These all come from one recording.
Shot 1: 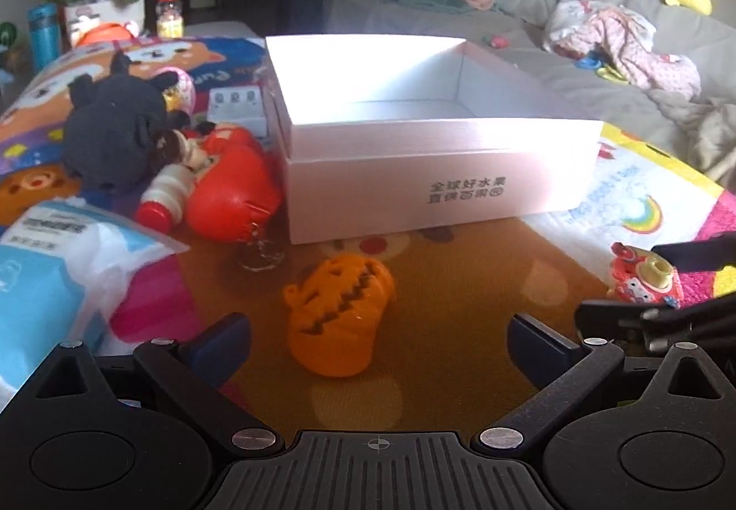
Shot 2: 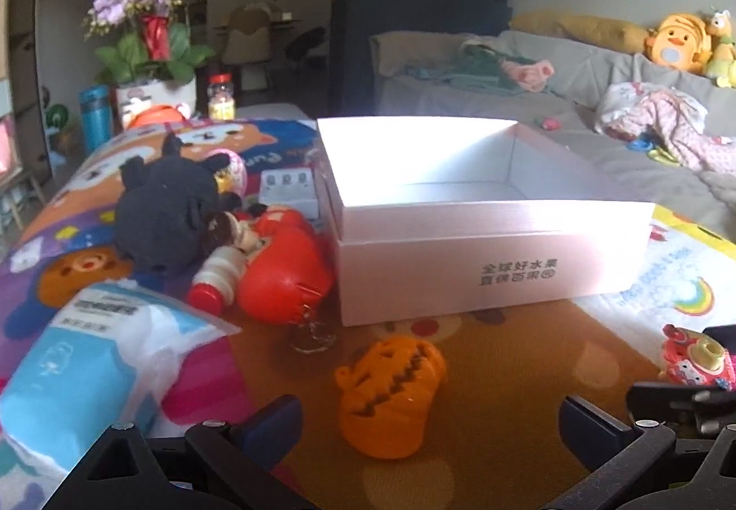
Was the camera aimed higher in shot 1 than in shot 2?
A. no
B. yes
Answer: A.
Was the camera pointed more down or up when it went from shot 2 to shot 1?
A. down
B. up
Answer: A.
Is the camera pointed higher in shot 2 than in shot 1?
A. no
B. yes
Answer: B.
